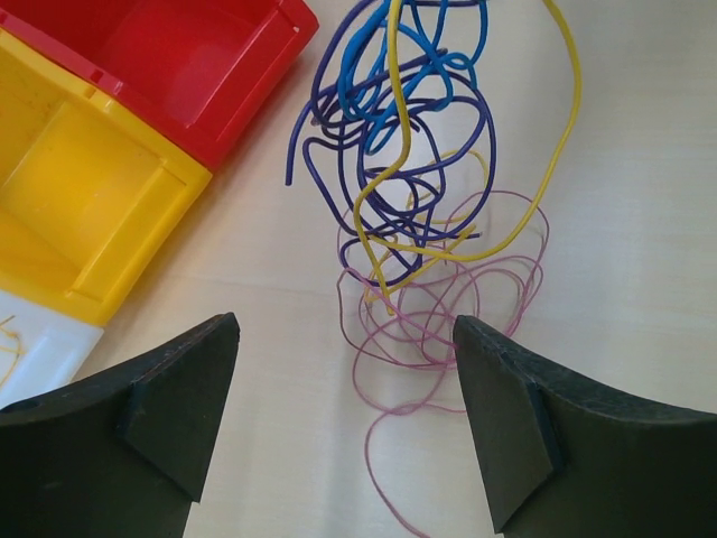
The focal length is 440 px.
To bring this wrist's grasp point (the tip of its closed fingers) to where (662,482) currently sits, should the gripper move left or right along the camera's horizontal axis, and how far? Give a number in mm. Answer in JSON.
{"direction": "right", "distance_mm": 43}

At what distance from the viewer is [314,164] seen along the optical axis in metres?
0.295

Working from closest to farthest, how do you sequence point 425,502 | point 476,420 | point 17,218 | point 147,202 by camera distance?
point 476,420
point 425,502
point 147,202
point 17,218

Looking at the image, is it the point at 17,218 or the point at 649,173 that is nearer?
the point at 649,173

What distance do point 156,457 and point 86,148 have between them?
1.045 ft

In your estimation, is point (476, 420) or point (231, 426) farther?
point (231, 426)

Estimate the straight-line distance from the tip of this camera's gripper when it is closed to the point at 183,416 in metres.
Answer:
0.059

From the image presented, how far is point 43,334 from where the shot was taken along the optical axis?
0.255 m

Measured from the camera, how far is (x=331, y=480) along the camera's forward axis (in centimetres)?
25.4

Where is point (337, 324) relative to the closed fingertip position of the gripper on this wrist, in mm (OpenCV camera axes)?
(-9, 14, 122)

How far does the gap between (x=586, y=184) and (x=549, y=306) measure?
0.251 feet

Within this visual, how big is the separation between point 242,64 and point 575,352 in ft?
0.851

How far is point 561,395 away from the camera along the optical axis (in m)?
0.080

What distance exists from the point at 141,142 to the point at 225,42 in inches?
4.77

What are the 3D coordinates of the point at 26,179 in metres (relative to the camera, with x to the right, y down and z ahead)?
(-0.259, -0.074, 0.335)

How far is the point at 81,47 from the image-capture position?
323 mm

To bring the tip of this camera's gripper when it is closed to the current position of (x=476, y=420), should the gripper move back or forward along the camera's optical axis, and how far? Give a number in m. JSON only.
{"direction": "back", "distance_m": 0.021}

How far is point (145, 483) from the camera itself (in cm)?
9.0

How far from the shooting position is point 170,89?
0.326 metres

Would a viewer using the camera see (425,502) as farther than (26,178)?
No

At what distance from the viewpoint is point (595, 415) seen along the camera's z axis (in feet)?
0.215

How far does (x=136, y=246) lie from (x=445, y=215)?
191mm

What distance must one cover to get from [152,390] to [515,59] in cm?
28.7

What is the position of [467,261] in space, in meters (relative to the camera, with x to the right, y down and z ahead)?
(0.063, -0.008, 0.261)

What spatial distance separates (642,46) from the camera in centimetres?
26.5

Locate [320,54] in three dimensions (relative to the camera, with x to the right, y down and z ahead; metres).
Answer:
(-0.029, -0.157, 0.310)

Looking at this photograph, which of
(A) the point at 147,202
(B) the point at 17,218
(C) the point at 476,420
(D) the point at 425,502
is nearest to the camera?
(C) the point at 476,420
